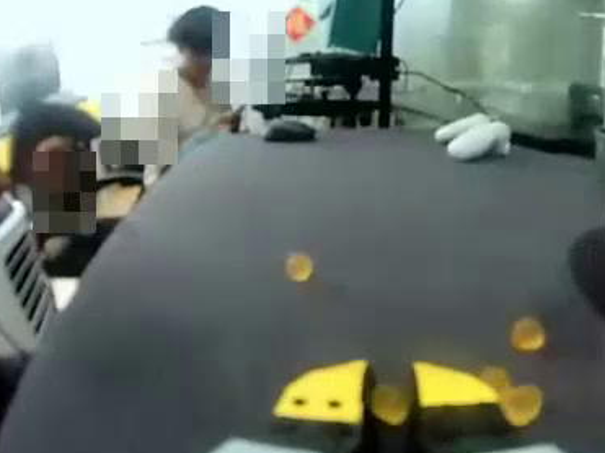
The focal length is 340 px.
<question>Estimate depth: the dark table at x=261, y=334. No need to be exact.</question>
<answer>about 16 centimetres</answer>
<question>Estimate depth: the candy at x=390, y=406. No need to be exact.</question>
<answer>about 11 centimetres</answer>
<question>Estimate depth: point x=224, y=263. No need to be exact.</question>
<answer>about 22 centimetres</answer>
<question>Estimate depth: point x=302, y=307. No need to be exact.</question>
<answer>about 17 centimetres</answer>
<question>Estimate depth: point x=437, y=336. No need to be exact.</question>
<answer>about 14 centimetres</answer>
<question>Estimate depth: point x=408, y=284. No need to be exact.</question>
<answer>about 18 centimetres</answer>
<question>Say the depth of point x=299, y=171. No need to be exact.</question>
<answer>about 41 centimetres</answer>
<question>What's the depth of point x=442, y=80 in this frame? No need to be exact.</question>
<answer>about 107 centimetres</answer>
